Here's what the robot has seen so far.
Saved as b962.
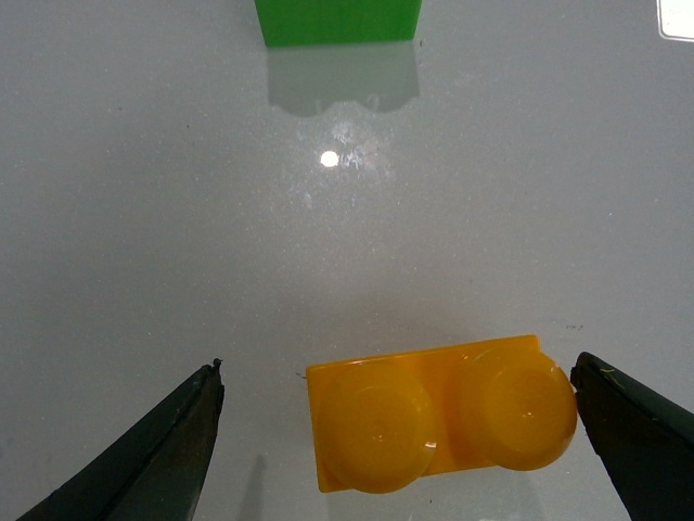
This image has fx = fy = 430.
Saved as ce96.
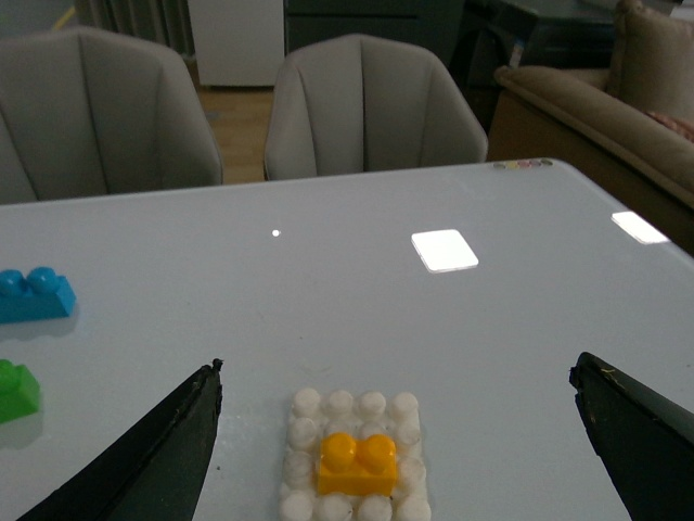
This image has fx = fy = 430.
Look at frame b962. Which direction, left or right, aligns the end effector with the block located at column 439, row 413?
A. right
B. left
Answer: A
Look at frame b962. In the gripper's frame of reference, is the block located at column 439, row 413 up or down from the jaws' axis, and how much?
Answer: 1.0 cm down
